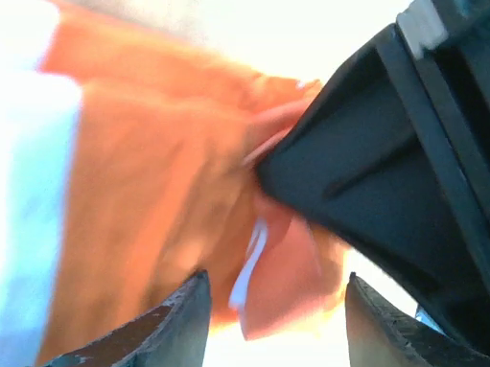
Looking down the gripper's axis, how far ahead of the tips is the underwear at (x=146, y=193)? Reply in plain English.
1.2 centimeters along the approach axis.
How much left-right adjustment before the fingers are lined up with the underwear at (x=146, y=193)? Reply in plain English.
Something like 4.2 centimeters left.
